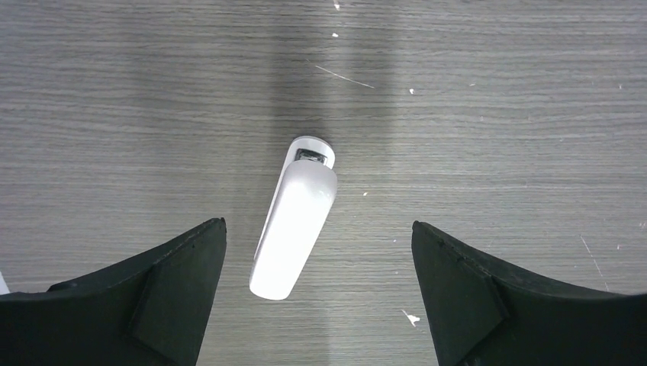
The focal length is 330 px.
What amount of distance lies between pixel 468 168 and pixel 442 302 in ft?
0.443

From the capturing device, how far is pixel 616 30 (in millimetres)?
187

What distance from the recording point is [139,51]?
185 millimetres

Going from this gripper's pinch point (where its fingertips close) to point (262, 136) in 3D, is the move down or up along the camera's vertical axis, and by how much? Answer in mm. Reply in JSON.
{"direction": "up", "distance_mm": 49}

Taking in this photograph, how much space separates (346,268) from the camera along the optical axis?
252 mm

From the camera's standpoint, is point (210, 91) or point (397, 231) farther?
point (397, 231)

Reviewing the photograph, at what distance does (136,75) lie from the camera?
0.190 meters

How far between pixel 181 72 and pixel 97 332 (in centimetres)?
16.2

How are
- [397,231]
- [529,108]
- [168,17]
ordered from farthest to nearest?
1. [397,231]
2. [529,108]
3. [168,17]

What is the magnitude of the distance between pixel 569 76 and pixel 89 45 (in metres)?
0.280

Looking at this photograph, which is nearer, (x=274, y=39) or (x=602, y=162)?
(x=274, y=39)

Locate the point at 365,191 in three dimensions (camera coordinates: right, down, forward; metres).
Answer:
(0.029, 0.004, 0.226)

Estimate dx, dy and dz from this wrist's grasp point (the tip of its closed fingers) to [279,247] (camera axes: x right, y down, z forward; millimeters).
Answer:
(-22, 17, 35)

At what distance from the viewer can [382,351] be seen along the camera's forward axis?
29.3 cm

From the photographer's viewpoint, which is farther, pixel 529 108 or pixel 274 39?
pixel 529 108

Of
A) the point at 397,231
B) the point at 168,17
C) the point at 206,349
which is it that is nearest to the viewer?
the point at 168,17

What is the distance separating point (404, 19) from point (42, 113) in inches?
8.72

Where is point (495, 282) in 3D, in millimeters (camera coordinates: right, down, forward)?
(40, 23, 77)

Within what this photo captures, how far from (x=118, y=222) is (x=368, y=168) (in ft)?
0.584

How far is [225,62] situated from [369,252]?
16.2 centimetres

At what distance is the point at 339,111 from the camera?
0.202 metres

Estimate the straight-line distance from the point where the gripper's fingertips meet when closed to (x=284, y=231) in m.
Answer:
0.033

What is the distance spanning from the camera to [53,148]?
0.207 meters

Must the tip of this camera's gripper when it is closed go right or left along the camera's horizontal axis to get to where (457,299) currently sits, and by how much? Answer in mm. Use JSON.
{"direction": "right", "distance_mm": 42}

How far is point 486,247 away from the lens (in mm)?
248

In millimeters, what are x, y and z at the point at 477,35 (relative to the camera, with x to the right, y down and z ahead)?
(88, -85, 186)

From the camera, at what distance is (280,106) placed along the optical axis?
0.200 m
